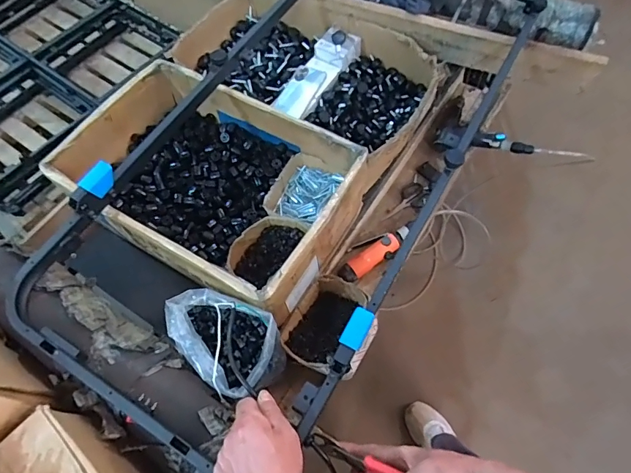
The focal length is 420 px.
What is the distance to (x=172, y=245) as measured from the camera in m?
0.704

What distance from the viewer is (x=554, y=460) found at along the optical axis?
51.95 inches

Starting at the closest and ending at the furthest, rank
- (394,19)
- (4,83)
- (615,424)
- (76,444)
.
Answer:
1. (76,444)
2. (394,19)
3. (615,424)
4. (4,83)

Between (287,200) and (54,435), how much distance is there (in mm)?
559

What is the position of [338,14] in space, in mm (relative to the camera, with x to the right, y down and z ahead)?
(56, -537, 1017)

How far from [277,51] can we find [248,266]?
61.1cm

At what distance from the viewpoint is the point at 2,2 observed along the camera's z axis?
6.765ft

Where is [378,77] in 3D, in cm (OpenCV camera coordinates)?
(15.7, -39.4, 104.1)

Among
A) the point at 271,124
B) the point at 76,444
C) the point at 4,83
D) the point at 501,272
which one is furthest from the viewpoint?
the point at 4,83

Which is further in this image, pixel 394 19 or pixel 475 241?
pixel 475 241

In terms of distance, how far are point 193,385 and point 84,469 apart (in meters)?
0.162

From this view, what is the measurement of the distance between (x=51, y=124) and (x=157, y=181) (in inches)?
55.52

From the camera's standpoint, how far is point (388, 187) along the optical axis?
3.224 ft

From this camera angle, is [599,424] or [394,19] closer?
[394,19]

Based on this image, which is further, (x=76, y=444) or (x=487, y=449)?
(x=487, y=449)

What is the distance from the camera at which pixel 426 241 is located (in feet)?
5.175

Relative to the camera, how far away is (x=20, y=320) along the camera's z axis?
23.99 inches

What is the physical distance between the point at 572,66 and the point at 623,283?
2.976 feet

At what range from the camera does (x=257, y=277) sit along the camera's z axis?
2.667 feet

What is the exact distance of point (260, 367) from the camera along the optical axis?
62.9 centimetres

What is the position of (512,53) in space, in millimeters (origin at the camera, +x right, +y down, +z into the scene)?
(377, -350, 807)

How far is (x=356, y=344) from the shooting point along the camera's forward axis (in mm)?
540

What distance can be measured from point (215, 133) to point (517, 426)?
1.293 metres
